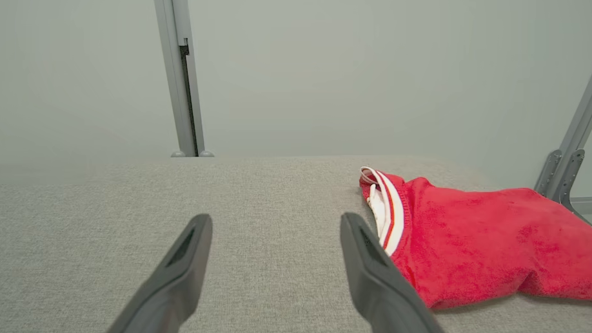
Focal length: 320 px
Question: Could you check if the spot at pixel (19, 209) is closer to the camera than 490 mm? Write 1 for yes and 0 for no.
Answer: 1

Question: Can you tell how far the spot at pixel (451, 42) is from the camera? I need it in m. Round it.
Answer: 0.78 m

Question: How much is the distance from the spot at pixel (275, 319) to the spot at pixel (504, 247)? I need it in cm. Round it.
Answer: 20 cm

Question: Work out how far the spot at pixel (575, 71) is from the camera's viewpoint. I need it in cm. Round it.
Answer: 84 cm

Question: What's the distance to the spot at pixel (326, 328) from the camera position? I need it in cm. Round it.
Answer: 20 cm

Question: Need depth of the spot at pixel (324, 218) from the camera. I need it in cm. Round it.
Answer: 32 cm

